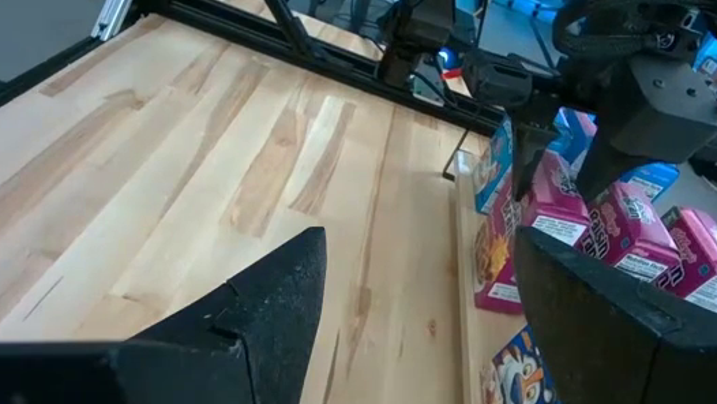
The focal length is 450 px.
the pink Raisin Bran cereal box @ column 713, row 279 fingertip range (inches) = 12.8
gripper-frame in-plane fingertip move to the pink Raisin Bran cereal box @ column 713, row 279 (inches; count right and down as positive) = 9.2, 5.3
